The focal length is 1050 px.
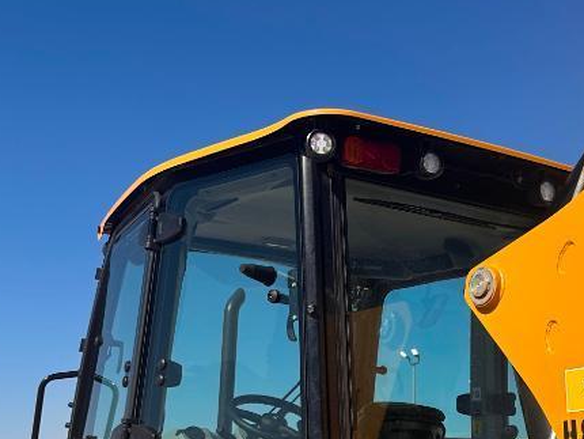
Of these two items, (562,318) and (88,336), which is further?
(88,336)

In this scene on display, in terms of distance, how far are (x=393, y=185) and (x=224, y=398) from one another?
2.76 feet

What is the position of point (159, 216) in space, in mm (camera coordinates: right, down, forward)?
(-442, -6, 3530)

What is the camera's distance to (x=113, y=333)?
13.5 feet

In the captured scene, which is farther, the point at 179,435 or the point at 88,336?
the point at 88,336

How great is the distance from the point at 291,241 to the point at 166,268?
0.58m

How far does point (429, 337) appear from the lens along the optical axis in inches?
132

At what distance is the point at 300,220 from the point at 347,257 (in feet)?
0.57

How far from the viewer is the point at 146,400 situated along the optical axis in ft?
11.4

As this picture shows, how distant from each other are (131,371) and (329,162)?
109 cm

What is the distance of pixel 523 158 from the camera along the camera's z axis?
342 cm

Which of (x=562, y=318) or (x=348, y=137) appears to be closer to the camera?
(x=562, y=318)

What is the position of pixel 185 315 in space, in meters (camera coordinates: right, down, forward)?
(-0.35, 0.32, 3.45)

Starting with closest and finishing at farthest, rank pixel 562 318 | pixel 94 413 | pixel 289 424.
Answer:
pixel 562 318
pixel 289 424
pixel 94 413

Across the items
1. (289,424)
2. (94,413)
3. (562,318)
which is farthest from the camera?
(94,413)

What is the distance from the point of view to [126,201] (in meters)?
3.95

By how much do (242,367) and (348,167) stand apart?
2.30 ft

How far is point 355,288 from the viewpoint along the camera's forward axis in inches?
124

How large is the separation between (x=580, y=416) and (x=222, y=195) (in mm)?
1615

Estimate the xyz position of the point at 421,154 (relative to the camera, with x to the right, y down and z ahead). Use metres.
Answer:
(0.40, -0.20, 3.21)

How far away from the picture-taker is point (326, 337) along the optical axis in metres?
2.97

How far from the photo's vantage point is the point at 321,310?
2985 mm

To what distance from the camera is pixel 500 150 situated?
11.1 ft
